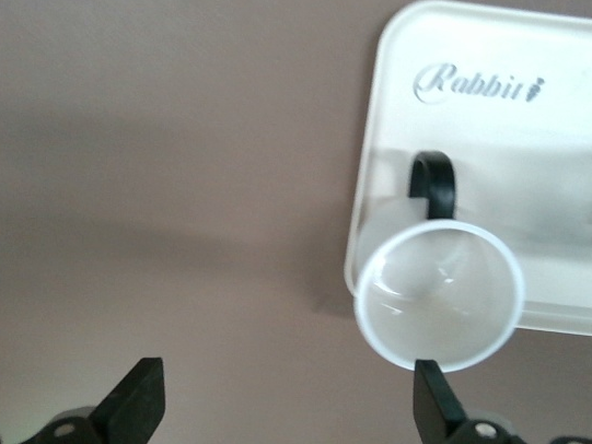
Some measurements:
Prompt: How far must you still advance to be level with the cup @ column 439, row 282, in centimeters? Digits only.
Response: 16.2

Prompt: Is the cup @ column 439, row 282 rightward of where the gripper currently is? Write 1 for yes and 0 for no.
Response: 1

